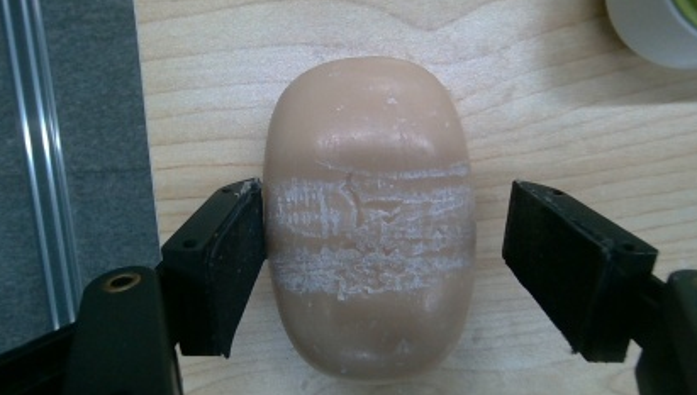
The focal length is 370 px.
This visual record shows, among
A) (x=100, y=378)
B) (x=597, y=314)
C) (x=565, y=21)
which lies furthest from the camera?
(x=565, y=21)

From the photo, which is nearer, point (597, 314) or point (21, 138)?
point (597, 314)

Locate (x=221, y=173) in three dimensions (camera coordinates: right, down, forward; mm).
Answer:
(-42, -8, 120)

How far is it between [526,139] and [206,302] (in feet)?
0.33

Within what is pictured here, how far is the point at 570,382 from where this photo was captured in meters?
0.12

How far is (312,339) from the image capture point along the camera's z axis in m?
0.08

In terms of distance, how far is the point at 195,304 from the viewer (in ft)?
0.22

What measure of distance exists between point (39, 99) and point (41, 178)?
0.566ft

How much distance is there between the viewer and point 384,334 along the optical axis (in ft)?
0.27

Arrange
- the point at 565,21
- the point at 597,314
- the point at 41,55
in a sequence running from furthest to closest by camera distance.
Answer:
the point at 41,55 → the point at 565,21 → the point at 597,314

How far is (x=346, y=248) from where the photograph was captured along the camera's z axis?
3.17 inches

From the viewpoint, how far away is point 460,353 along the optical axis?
121 mm

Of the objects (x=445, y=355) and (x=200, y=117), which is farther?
(x=200, y=117)

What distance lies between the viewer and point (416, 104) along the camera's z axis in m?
0.08

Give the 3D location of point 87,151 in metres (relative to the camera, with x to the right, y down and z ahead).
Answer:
(-0.566, -0.099, 0.791)

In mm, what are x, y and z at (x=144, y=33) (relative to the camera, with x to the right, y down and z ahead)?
(-65, -53, 117)

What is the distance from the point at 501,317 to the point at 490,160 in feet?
0.17

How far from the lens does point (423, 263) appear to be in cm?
8.0

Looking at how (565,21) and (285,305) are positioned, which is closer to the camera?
(285,305)

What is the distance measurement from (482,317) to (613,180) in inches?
2.31

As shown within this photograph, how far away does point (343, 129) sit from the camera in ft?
0.26

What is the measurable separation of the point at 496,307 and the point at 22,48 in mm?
1053

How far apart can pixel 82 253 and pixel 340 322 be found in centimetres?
95.2
